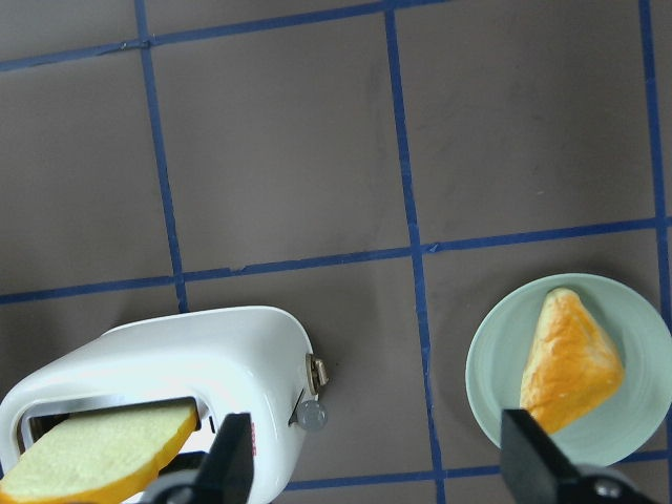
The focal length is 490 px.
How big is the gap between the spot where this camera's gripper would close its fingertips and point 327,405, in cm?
36.8

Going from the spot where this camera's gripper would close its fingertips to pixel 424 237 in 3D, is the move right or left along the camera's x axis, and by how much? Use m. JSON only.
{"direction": "right", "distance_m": 0.072}

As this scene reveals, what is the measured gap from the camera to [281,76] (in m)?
0.477

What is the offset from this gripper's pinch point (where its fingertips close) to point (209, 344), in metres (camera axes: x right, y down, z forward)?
(-0.112, 0.013, 0.209)

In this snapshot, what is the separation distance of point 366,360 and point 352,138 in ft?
0.746

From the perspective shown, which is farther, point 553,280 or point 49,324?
point 49,324

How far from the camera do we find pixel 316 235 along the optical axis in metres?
0.493

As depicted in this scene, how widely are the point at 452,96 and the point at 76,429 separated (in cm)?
42.6

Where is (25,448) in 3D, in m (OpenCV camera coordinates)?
(-0.238, 0.151, 0.363)

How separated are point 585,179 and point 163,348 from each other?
41.3 centimetres

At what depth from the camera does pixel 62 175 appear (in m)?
0.500

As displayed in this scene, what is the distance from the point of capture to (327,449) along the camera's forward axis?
516mm

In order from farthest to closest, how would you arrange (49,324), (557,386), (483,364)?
1. (49,324)
2. (483,364)
3. (557,386)

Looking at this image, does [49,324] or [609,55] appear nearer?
[609,55]

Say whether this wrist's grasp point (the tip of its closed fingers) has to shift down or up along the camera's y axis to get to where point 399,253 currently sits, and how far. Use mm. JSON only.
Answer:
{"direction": "up", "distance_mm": 55}

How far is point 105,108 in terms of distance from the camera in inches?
19.28

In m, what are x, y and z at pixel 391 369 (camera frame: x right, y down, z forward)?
(0.051, 0.125, 0.503)

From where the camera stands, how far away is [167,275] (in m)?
0.505

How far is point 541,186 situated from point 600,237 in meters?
0.078

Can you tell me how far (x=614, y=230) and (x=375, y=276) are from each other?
0.784 ft

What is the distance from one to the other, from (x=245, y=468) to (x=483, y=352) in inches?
15.39

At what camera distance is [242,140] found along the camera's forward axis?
19.14 inches

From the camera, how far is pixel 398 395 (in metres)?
0.505

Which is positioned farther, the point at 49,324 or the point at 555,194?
the point at 49,324

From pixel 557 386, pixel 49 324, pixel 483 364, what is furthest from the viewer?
pixel 49 324

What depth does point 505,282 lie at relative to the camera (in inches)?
19.16

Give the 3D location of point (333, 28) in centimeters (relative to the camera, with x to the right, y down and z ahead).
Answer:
(-0.8, -21.3, 46.9)
